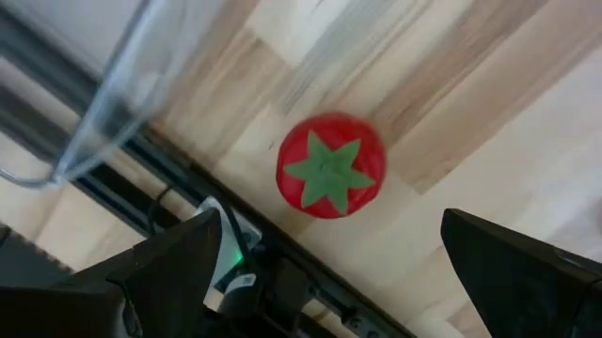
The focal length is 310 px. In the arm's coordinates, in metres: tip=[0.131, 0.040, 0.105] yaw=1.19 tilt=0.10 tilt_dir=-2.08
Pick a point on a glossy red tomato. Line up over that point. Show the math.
Glossy red tomato: at (331, 166)
Going straight down, the gripper lands at: (333, 171)
Offset right in the picture ≈ -0.002 m
Offset up in the picture ≈ 0.002 m
Picture right, in the arm's axes = (cos(yaw), sin(yaw)) = (cos(1.19), sin(1.19)) = (0.372, 0.928)
Picture up, in the arm's axes = (-sin(yaw), cos(yaw)) = (-0.928, 0.372)
Move = offset right × picture right + offset up × picture up = -0.002 × (0.372, 0.928) + 0.002 × (-0.928, 0.372) = (-0.003, -0.001) m
Target = tip + move = (0.131, 0.040) + (-0.003, -0.001) = (0.128, 0.039) m
Length of the move = √((-0.003)² + (-0.001)²) = 0.003 m
Lined up before moving (within 0.02 m)? 0.003 < 0.02, so yes
